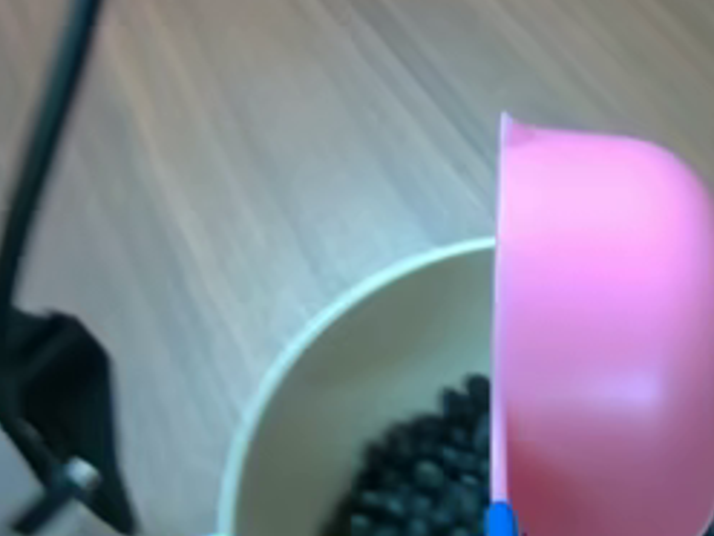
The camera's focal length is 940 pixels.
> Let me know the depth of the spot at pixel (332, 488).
~11.4in
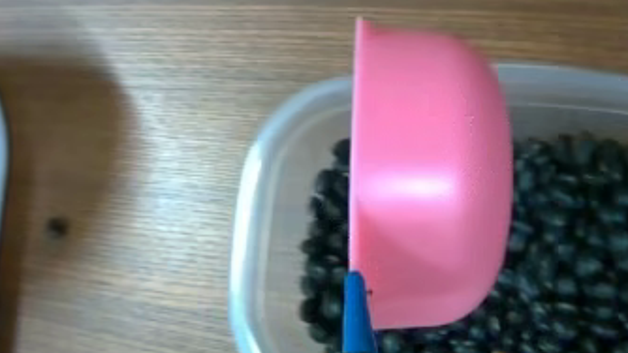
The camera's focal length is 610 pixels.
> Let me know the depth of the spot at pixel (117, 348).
~12.2in
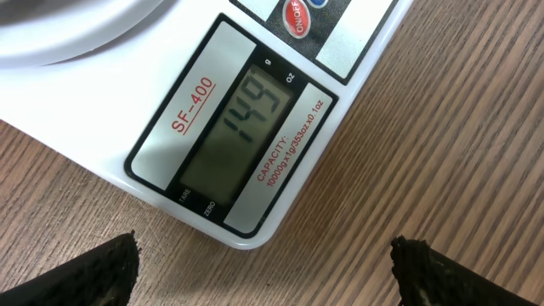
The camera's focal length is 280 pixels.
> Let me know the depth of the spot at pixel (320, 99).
~4.3in
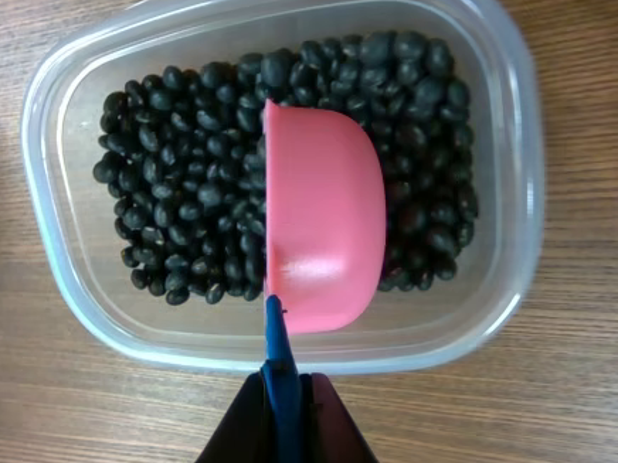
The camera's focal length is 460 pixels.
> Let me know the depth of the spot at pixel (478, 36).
~4.5in
